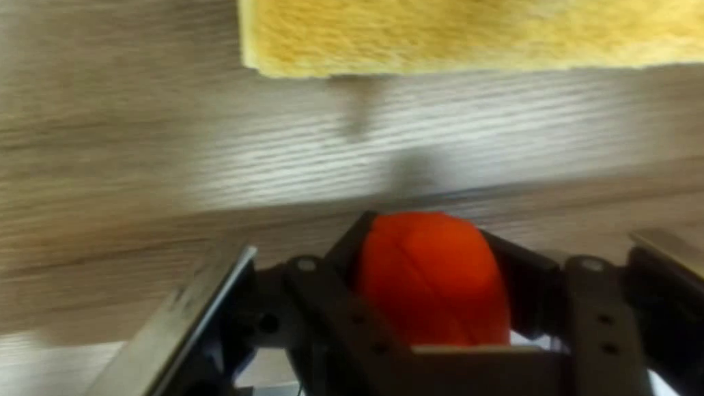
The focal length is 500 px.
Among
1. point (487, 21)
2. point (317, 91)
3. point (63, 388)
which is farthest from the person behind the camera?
point (63, 388)

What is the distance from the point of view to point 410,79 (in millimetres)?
169

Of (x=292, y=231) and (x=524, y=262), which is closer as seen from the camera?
(x=524, y=262)

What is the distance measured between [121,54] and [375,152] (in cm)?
9.4

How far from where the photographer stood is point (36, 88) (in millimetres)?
157

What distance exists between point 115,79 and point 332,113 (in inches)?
2.87

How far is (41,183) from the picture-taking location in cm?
18.8

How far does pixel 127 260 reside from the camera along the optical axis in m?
0.225

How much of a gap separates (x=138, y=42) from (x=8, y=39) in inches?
1.51

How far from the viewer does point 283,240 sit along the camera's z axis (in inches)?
8.82

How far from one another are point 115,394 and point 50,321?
8.24 inches

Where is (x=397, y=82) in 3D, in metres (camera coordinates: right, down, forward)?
(0.015, -0.039, 0.170)

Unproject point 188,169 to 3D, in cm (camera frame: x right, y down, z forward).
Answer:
(-6.3, -1.1, 18.9)

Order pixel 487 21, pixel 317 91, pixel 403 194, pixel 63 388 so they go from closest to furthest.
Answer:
pixel 487 21 → pixel 317 91 → pixel 403 194 → pixel 63 388

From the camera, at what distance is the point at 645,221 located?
23.8cm

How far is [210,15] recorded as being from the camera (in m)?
0.145

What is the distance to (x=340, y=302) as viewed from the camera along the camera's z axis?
0.105 meters

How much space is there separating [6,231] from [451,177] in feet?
0.614

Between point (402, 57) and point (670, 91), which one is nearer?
point (402, 57)

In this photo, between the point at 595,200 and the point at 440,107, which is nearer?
the point at 440,107

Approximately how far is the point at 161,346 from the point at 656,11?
14.9cm

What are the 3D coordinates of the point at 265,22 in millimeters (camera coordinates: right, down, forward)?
(-23, -47, 132)

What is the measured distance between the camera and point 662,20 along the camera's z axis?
0.460ft
